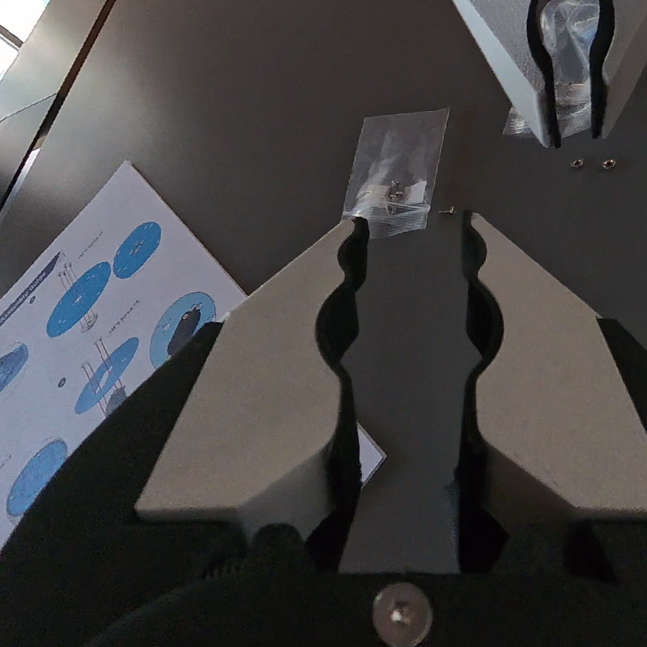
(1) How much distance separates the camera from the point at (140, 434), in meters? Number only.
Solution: 0.082
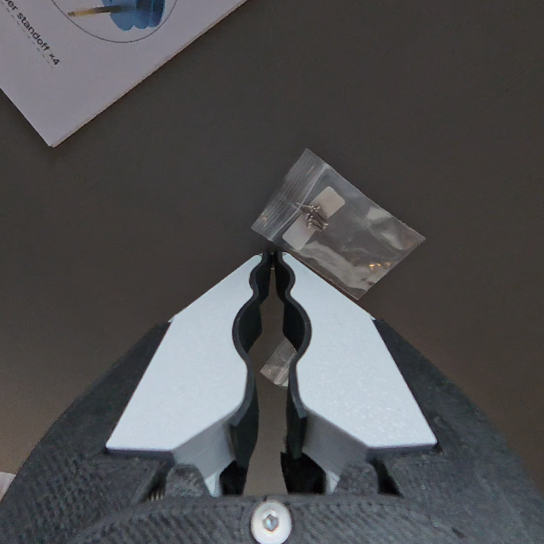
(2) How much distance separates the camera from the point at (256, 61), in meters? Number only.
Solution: 0.120
